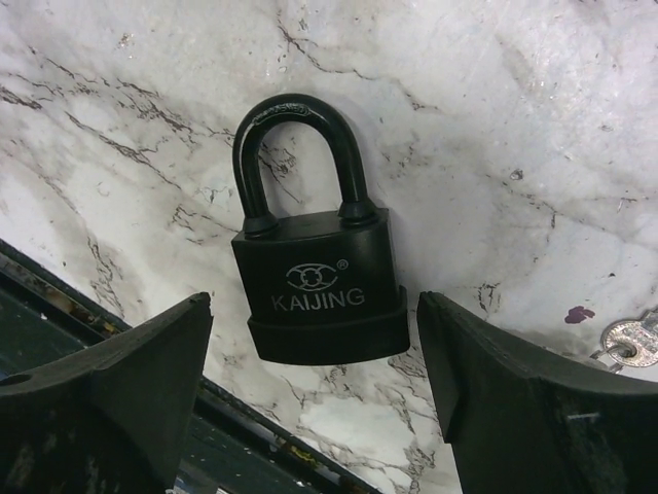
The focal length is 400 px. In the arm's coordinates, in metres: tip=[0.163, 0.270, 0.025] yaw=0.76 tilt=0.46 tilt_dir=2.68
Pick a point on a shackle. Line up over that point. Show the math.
Shackle: at (302, 108)
Spot straight below the gripper: (316, 302)
Offset right in the image ≈ 0.000 m
Offset up in the image ≈ 0.068 m
Image right, in the arm's axes = (cos(yaw), sin(yaw)) = (cos(0.76), sin(0.76)) = (0.725, 0.689)
Image up, in the arm's axes = (-sin(yaw), cos(yaw)) = (-0.689, 0.725)
Move = offset right · image right + offset up · image up = 0.000 · (0.725, 0.689) + 0.068 · (-0.689, 0.725) = (-0.047, 0.049) m
Target = tip + move = (0.163, 0.270) + (-0.047, 0.049) = (0.116, 0.319) m
Length of the move = √((-0.047)² + 0.049²) = 0.068 m
Lined up before moving (within 0.02 m)? 0.068 ≥ 0.02, so no
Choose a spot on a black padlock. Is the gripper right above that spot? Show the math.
Black padlock: at (327, 301)
Spot straight below the gripper: (316, 302)
Offset right in the image ≈ 0.008 m
Offset up in the image ≈ 0.009 m
Image right, in the arm's axes = (cos(yaw), sin(yaw)) = (cos(0.76), sin(0.76)) = (0.725, 0.689)
Image up, in the arm's axes = (-sin(yaw), cos(yaw)) = (-0.689, 0.725)
Move = offset right · image right + offset up · image up = 0.008 · (0.725, 0.689) + 0.009 · (-0.689, 0.725) = (0.000, 0.012) m
Target = tip + move = (0.163, 0.270) + (0.000, 0.012) = (0.163, 0.282) m
Length of the move = √(0.000² + 0.012²) = 0.012 m
Lined up (within 0.02 m)? 0.012 < 0.02, so yes
